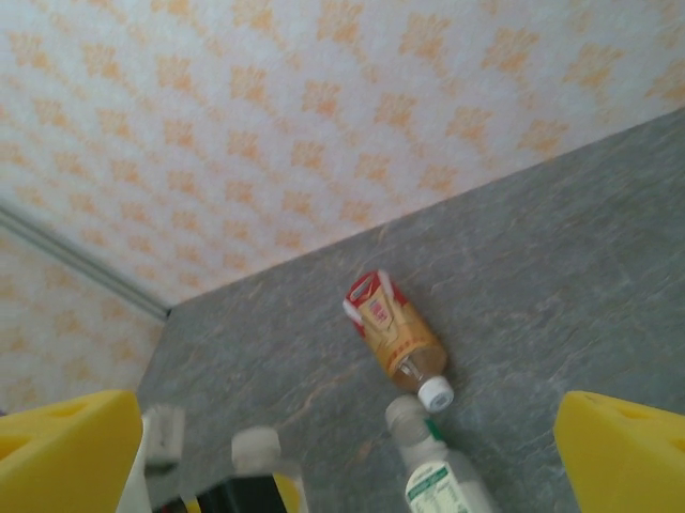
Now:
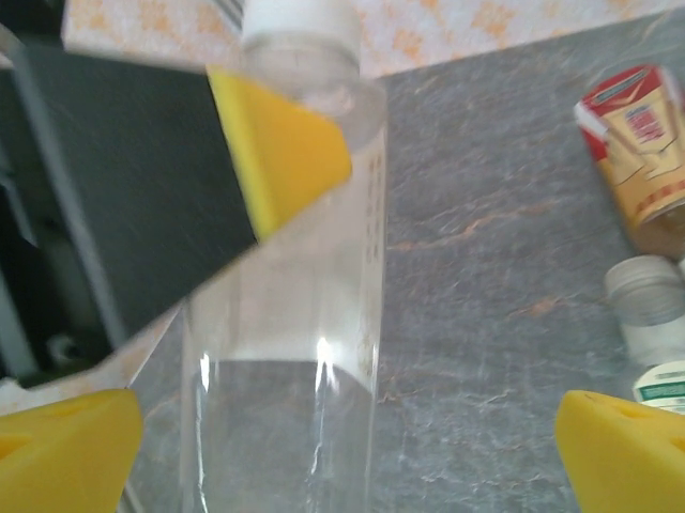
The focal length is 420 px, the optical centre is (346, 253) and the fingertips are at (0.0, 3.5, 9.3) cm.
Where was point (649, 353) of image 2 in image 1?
[410, 465]
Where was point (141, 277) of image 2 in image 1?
out of view
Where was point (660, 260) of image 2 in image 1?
[408, 397]
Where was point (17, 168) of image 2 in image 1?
out of view
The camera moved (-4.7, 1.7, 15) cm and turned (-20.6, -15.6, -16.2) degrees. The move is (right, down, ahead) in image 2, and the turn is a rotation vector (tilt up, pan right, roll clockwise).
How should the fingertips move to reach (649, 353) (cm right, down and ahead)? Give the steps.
Match in image 1: (410, 465)
Lens distortion: small
Without the rotation = (410, 465) rotated by (20.6, 15.6, 16.2) degrees = (480, 331)
Shift in x = 480 - 649 = -169 px
Pixels from centre = 480 - 346 = 134 px
Depth = (focal length * move right - pixels from centre * move ahead) / shift = (420 * (-4.7) - 134 * 15) / (-169) = (-1974 - 2010) / (-169) = -3984 / (-169) = 23.6 cm
Right of the camera: about 17.2 cm
Down from the camera: about 5.7 cm
Offset = (right, down, depth) - fingertips = (17.2, 5.7, 23.6) - (0.0, 3.5, 9.3) = (17.2, 2.2, 14.3) cm
Between the fingers? no
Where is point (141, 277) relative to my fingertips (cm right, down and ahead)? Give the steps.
Match in image 1: out of view, so can't triangulate
Estimated depth: about 8.3 cm
Right of the camera = (x - centre x) * depth / focal length = (141 - 346) * 8.3 / 420 = -4.1 cm
Down from the camera = (y - centre y) * depth / focal length = (277 - 253) * 8.3 / 420 = 0.5 cm
Offset = (right, down, depth) - fingertips = (-4.1, 0.5, 8.3) - (0.0, 3.5, 9.3) = (-4.1, -3.0, -1.0) cm
Between the fingers? no
